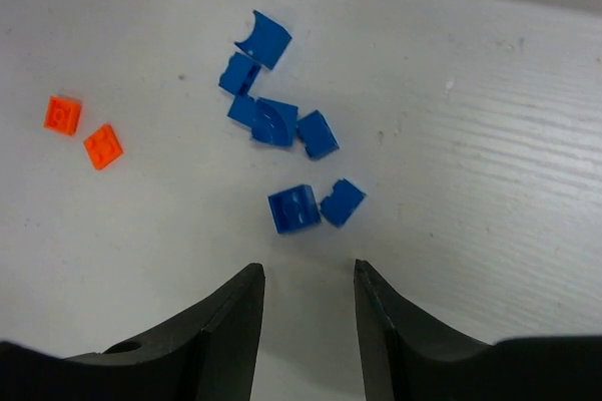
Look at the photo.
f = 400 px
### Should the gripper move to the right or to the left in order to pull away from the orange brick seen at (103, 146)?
Right

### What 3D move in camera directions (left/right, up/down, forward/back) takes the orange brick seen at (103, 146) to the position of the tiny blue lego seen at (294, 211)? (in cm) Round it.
Right: 9 centimeters, down: 3 centimeters, back: 3 centimeters

